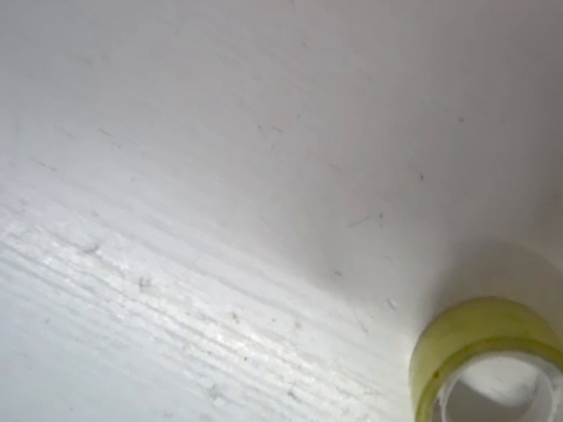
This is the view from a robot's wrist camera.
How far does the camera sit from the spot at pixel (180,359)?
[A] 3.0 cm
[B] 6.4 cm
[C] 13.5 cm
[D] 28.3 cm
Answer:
[C]
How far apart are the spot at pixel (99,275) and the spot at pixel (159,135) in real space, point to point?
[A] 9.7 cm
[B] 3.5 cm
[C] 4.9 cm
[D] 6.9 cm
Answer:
[B]
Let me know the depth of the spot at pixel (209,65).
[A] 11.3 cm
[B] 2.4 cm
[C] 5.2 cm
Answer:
[A]
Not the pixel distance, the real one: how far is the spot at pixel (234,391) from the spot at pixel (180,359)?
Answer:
1.5 cm
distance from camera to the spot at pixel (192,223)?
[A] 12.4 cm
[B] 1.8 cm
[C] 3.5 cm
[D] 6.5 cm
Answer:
[A]
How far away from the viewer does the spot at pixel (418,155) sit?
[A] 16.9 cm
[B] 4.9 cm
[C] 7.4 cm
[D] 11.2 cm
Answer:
[D]
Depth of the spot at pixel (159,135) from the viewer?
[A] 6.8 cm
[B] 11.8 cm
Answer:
[B]
